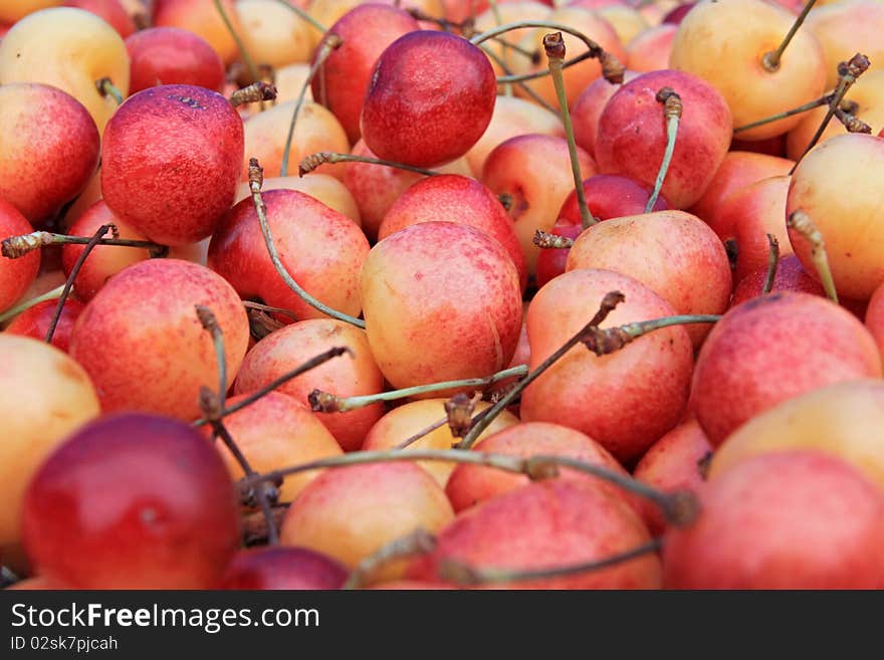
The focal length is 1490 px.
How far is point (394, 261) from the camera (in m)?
0.206
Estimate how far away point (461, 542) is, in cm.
14.2
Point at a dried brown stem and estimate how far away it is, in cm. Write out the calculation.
Position in the image: (539, 370)
Endpoints: (459, 446), (622, 293)
Size in the image = sqrt((622 - 459)**2 + (446 - 293)**2) = 224 px
Real size ~ 2.8 cm
Distance from the camera = focal length * real size / size in the image = 1490 * 2.8 / 224 = 18.6 cm
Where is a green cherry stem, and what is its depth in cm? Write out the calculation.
Position in the image: (500, 461)
Endpoints: (239, 481), (693, 497)
Size in the image = sqrt((693 - 239)**2 + (497 - 481)**2) = 454 px
Real size ~ 4.5 cm
Distance from the camera = focal length * real size / size in the image = 1490 * 4.5 / 454 = 14.8 cm
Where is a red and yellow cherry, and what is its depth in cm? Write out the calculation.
Position in the image: (546, 537)
Endpoints: (438, 537), (649, 537)
Size in the image = 649 - 438 = 211 px
Real size ~ 2.0 cm
Distance from the camera = focal length * real size / size in the image = 1490 * 2.0 / 211 = 14.1 cm
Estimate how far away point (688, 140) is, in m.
0.242
